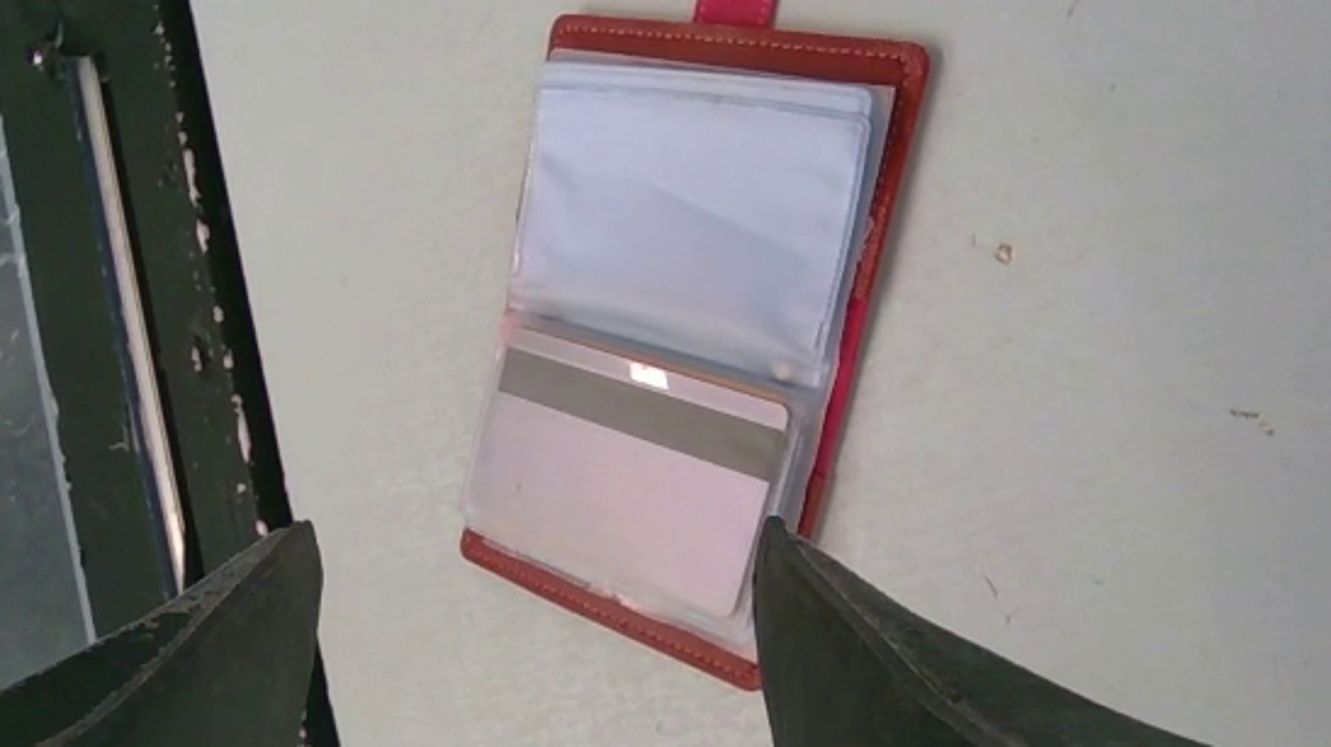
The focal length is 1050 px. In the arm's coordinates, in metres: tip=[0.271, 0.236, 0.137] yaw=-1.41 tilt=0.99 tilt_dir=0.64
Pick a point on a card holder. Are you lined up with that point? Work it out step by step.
Card holder: pixel (682, 334)
Going straight down, the gripper lands at: (843, 479)
Offset right in the image ≈ -0.040 m
Offset up in the image ≈ 0.035 m
Image right, in the arm's axes = (cos(yaw), sin(yaw)) = (cos(-1.41), sin(-1.41)) = (0.160, -0.987)
Image up, in the arm's axes = (-sin(yaw), cos(yaw)) = (0.987, 0.160)
Move = offset right × image right + offset up × image up = -0.040 × (0.160, -0.987) + 0.035 × (0.987, 0.160) = (0.028, 0.045) m
Target = tip + move = (0.271, 0.236) + (0.028, 0.045) = (0.299, 0.281) m
Distance to move = √(0.028² + 0.045²) = 0.053 m
Lined up (within 0.02 m)? 0.053 ≥ 0.02, so no
